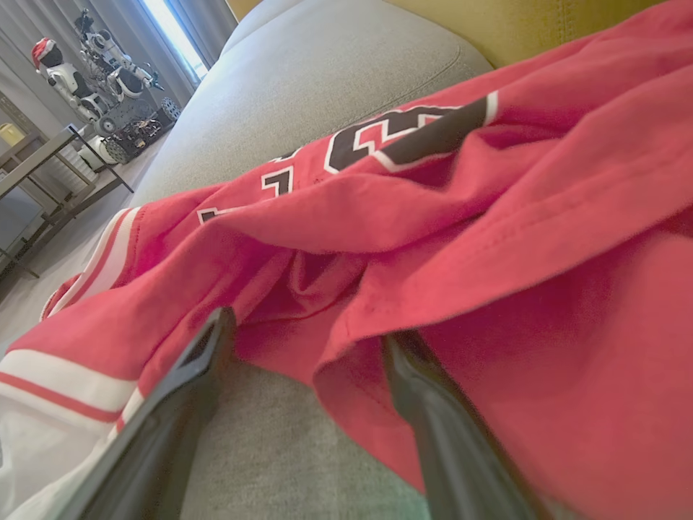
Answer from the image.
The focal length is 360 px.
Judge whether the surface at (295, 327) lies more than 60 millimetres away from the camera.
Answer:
yes
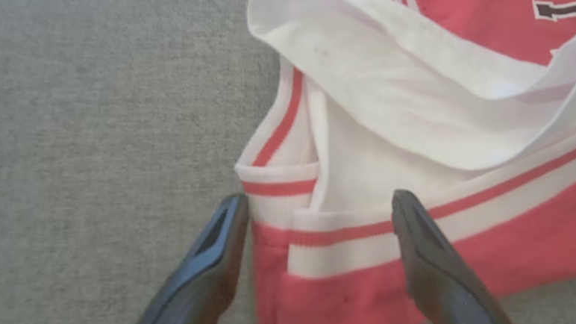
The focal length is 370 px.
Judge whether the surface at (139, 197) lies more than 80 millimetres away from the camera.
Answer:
yes
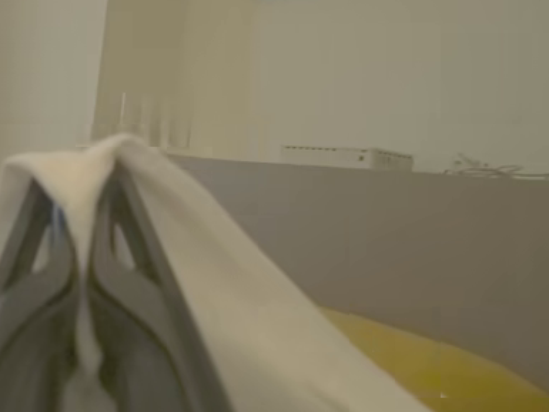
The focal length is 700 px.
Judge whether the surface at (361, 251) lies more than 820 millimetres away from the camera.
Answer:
yes
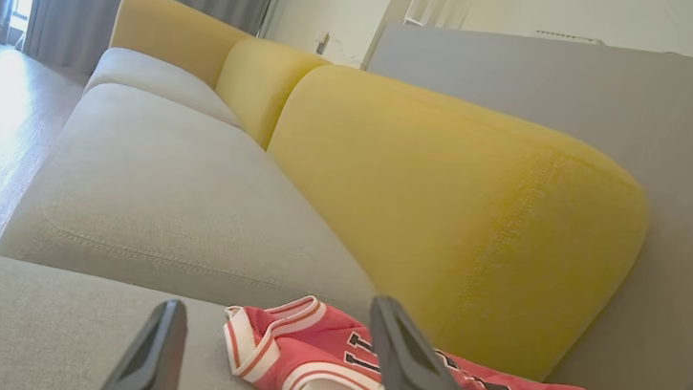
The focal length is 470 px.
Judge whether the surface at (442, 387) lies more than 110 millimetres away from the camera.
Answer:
no
